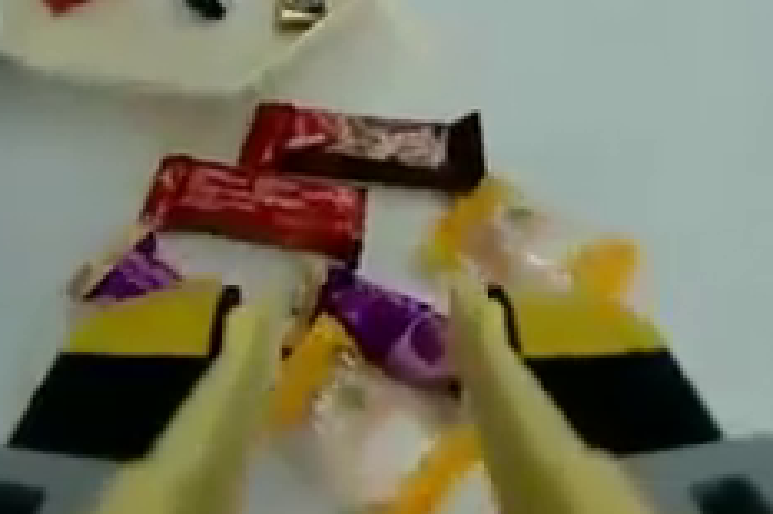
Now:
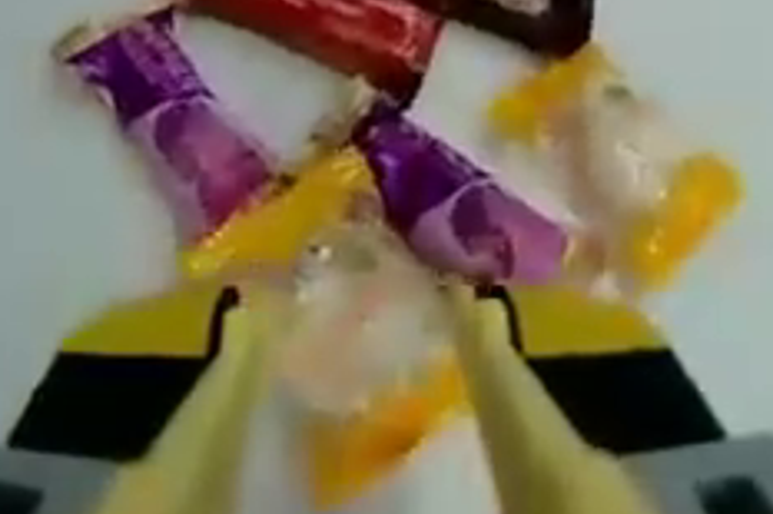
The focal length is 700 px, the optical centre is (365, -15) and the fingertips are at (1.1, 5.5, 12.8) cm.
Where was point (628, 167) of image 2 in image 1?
[539, 270]
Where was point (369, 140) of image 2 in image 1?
[334, 303]
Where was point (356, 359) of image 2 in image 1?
[371, 463]
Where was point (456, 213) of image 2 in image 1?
[414, 341]
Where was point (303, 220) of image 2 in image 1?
[304, 377]
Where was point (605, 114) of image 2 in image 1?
[512, 233]
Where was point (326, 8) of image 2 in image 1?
[273, 205]
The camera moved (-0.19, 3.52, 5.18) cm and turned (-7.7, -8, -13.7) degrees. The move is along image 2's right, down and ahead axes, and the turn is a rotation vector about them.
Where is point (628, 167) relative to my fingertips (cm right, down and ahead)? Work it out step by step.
Match in image 1: (539, 270)
Lens distortion: too large to triangulate
Depth ≈ 18.2 cm
Right of the camera ≈ 7.4 cm
Down from the camera ≈ 5.1 cm
Offset = (right, down, depth) − fingertips = (7.4, 5.1, 18.2) − (1.1, 5.5, 12.8) = (6.3, -0.4, 5.4) cm
Would the fingertips close on that exact spot? no
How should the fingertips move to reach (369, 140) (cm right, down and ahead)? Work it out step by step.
Match in image 1: (334, 303)
Lens distortion: too large to triangulate
Depth ≈ 17.6 cm
Right of the camera = (x − centre x) × depth ÷ focal length = (369 − 365) × 17.6 ÷ 700 = 0.1 cm
Down from the camera = (y − centre y) × depth ÷ focal length = (140 − (-15)) × 17.6 ÷ 700 = 3.9 cm
Offset = (right, down, depth) − fingertips = (0.1, 3.9, 17.6) − (1.1, 5.5, 12.8) = (-1.0, -1.6, 4.8) cm
Would the fingertips close on that exact spot? no
